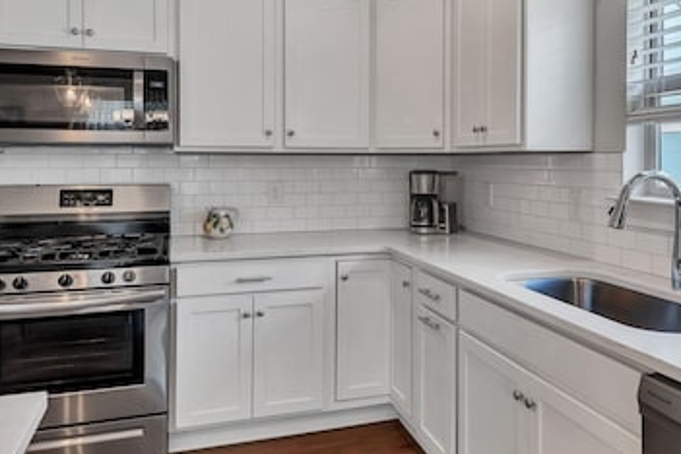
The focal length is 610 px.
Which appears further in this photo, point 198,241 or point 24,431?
point 198,241

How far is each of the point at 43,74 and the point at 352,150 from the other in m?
1.54

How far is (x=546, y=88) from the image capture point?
2384 millimetres

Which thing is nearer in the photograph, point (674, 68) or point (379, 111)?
point (674, 68)

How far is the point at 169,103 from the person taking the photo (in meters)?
2.95

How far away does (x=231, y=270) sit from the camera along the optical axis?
114 inches

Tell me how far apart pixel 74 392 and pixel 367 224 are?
176 cm

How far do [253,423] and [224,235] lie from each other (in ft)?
3.13

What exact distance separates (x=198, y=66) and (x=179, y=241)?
91cm

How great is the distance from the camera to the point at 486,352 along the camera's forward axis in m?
2.12

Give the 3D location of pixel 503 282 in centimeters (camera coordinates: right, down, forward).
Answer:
(57, 19, 214)

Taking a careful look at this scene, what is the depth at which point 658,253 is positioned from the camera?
7.07 feet

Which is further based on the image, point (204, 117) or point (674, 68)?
point (204, 117)

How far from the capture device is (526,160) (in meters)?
2.92

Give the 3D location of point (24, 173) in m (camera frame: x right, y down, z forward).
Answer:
(-1.60, -0.28, 3.15)

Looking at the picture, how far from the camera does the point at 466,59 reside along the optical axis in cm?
284

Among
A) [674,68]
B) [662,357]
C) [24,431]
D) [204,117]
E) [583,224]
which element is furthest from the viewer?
[204,117]

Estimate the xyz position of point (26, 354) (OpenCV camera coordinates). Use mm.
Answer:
(-1313, 520, 2694)

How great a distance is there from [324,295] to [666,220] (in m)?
1.57

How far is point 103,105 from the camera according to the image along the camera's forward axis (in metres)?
2.89

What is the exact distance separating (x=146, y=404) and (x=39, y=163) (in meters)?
1.34

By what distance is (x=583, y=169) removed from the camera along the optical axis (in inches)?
99.8

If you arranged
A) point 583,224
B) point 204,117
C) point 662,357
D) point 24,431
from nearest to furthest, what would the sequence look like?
point 24,431
point 662,357
point 583,224
point 204,117
